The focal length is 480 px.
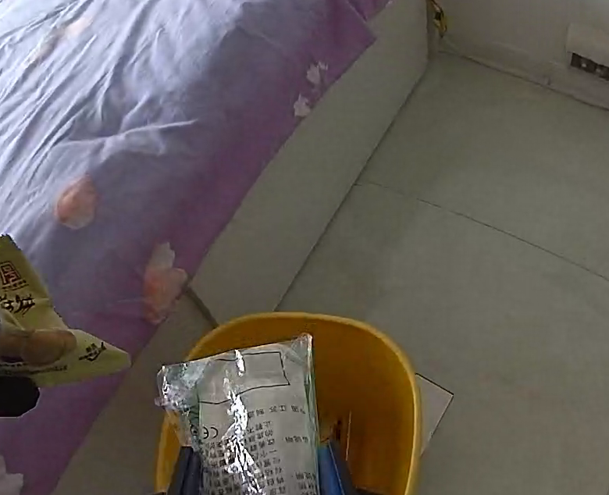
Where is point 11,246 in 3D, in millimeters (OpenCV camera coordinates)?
(-112, -5, 161)

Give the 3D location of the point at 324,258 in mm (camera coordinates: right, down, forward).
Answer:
(37, 21, 893)

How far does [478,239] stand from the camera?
0.87m

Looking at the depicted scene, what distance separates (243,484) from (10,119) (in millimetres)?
607

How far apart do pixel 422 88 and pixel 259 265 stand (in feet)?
2.23

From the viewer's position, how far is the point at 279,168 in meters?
0.71

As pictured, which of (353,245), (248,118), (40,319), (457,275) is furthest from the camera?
(353,245)

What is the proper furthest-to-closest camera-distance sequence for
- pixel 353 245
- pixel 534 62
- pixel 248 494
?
pixel 534 62, pixel 353 245, pixel 248 494

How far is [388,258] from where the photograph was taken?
2.870 ft

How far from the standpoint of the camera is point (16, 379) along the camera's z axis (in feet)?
0.47

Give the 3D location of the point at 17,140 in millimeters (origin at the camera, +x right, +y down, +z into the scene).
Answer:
(-316, -135, 466)

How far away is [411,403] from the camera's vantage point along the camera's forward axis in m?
0.36

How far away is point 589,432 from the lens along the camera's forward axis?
25.18 inches

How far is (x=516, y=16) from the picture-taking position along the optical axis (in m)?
1.00

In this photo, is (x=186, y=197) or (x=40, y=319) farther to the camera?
(x=186, y=197)

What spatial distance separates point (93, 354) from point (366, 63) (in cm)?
81.0

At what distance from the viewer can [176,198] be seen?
1.432 feet

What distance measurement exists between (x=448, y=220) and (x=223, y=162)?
56.0cm

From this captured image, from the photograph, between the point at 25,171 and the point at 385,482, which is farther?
the point at 385,482

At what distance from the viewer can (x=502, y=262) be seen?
0.84 metres

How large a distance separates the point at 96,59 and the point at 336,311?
1.828 ft

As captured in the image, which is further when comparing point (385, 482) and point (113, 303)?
point (385, 482)

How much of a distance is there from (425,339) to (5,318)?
723mm
